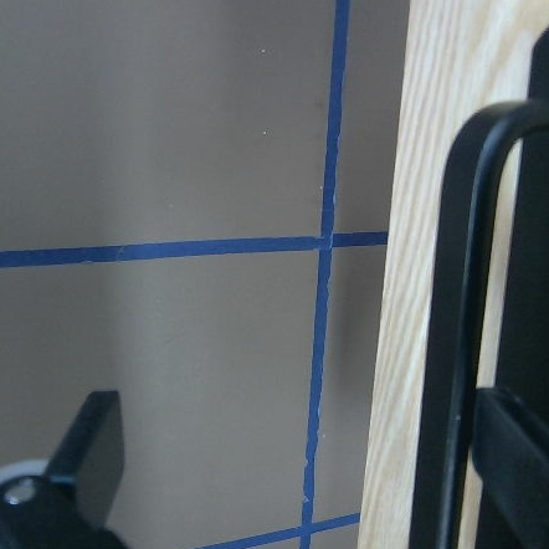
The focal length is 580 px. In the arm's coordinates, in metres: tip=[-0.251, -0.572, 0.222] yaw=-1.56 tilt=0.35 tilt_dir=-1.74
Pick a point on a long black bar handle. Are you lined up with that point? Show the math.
Long black bar handle: pixel (456, 339)
Spot straight below the gripper: (158, 239)
Error right in the picture ≈ 0.028 m
Error up in the picture ≈ 0.026 m, ignoring height (the point only appears below the landing spot because of the viewpoint)
Picture right, in the arm's axes = (cos(yaw), sin(yaw)) = (cos(-1.56), sin(-1.56)) = (0.011, -1.000)
Picture up, in the arm's axes = (-sin(yaw), cos(yaw)) = (1.000, 0.011)
Move = error right · picture right + error up · picture up = 0.028 · (0.011, -1.000) + 0.026 · (1.000, 0.011) = (0.026, -0.028) m
Target = tip + move = (-0.251, -0.572) + (0.026, -0.028) = (-0.225, -0.600) m
Length of the move = √(0.026² + (-0.028)²) = 0.038 m
Lined up (within 0.02 m)? 0.038 ≥ 0.02, so no
